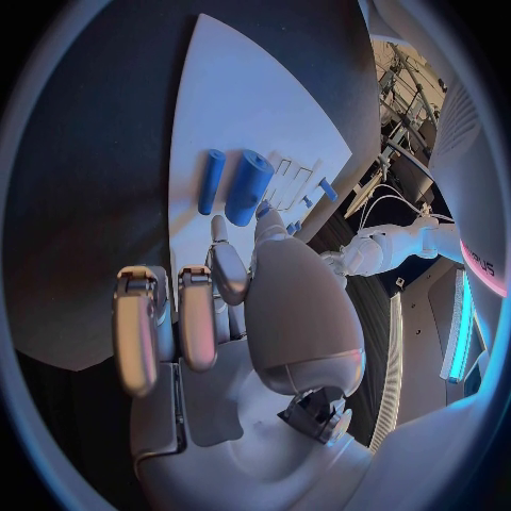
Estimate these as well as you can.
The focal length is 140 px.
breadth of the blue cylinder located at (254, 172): 3.1 cm
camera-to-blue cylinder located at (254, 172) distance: 11.7 cm
